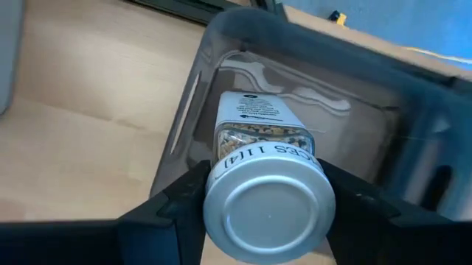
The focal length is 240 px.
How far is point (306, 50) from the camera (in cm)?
20.1
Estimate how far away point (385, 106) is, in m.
0.230
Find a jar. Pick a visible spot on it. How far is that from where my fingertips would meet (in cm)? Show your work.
Where the fingertips would meet: at (259, 173), depth ≈ 10.9 cm
Jar: at (269, 205), depth ≈ 8.0 cm
Forward = object depth - fingertip depth = 8.0 - 10.9 = -2.9 cm
Right of the fingertips ≈ 0.1 cm
Down from the fingertips ≈ 0.6 cm
Total distance = √(forward² + right² + down²) = √((-2.9)² + 0.1² + 0.6²) = 3.0 cm
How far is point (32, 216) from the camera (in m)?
0.220
